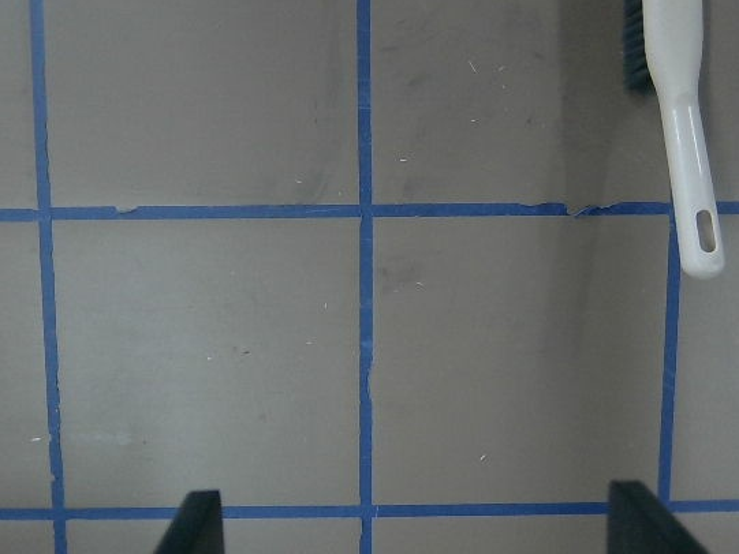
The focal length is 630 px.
[INFO] the point at (x=523, y=62) observed depth: 47.1cm
[INFO] the point at (x=37, y=486) distance from lens: 49.7cm
[INFO] the point at (x=84, y=18) depth (from camera): 46.2cm
[INFO] the point at (x=243, y=266) camera distance: 48.2cm
[INFO] the point at (x=724, y=415) distance from lens: 50.1cm
[INFO] lens-to-point at (x=549, y=63) distance: 47.1cm
